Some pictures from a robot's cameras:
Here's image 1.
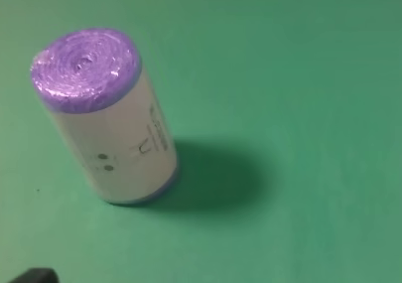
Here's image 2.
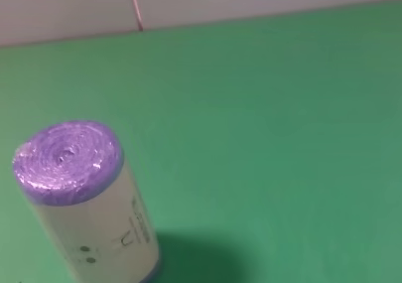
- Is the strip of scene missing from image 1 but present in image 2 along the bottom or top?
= top
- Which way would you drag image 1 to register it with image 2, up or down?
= down
